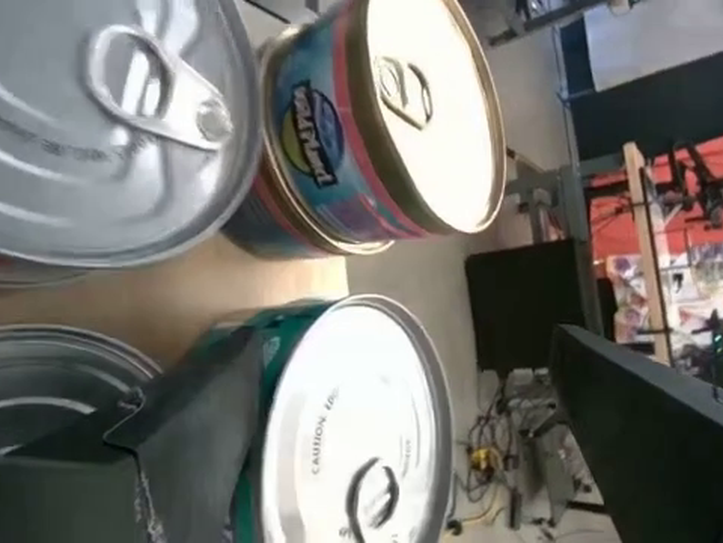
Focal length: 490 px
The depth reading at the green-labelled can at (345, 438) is 17.1 centimetres.
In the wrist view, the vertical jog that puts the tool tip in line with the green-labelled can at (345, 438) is 6.0 centimetres down.
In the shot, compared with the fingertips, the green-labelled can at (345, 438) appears lower.
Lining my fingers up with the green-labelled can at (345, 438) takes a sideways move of 2.0 centimetres left.
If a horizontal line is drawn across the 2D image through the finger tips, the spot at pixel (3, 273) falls above it.
